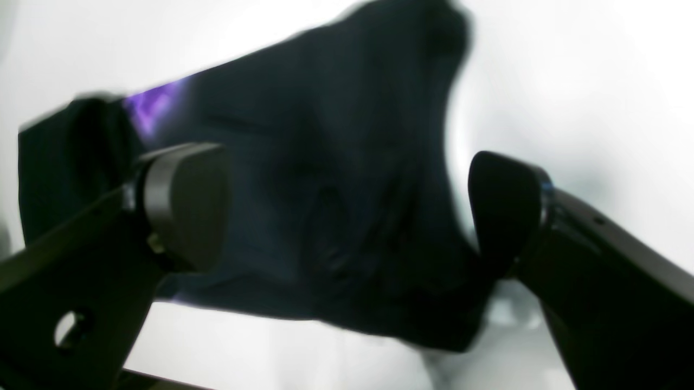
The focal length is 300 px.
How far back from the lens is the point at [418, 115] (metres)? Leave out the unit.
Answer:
0.169
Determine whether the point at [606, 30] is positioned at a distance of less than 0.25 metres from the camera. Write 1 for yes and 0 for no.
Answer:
1
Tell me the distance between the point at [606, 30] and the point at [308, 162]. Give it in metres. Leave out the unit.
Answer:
0.168
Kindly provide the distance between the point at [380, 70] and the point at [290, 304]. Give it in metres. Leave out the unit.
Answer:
0.170
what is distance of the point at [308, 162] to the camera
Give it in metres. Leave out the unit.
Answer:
0.198
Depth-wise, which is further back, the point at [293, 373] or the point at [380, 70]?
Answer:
point at [293, 373]
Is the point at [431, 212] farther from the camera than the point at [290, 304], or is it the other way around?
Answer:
point at [290, 304]
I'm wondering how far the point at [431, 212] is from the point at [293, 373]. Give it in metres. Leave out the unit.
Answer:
0.163
